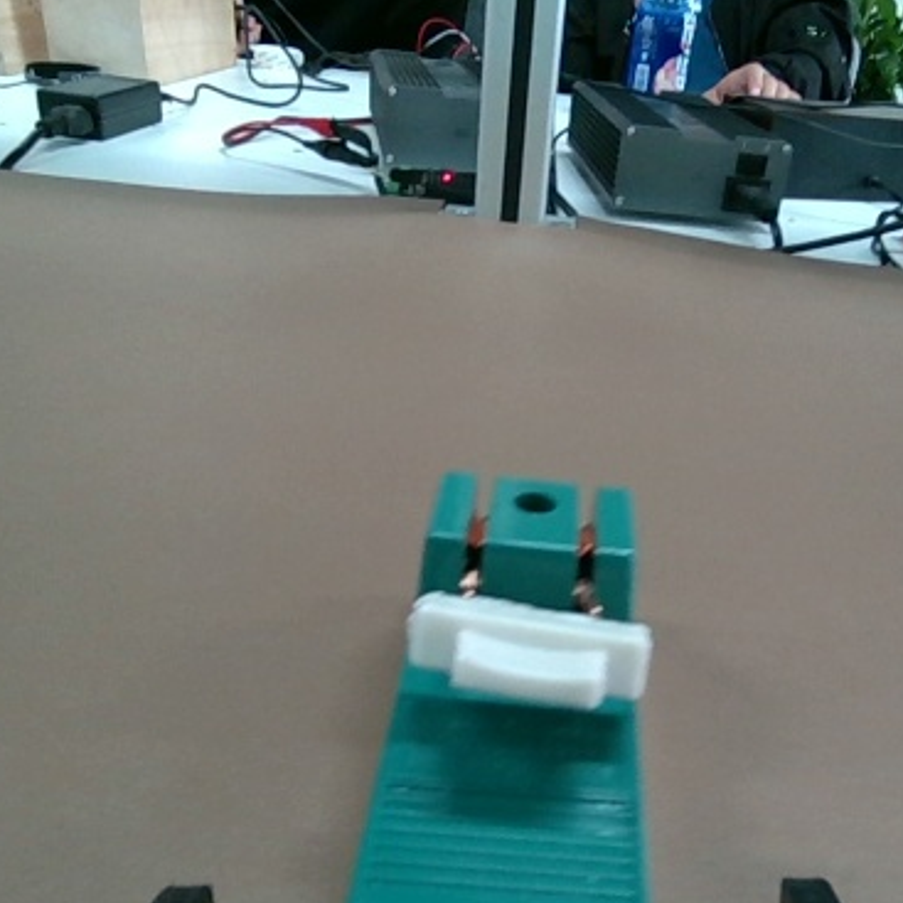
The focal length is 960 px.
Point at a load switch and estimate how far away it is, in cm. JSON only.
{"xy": [505, 840], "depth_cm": 13.8}
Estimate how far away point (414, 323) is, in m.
0.405
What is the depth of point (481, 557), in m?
0.191
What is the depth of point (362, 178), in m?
0.642
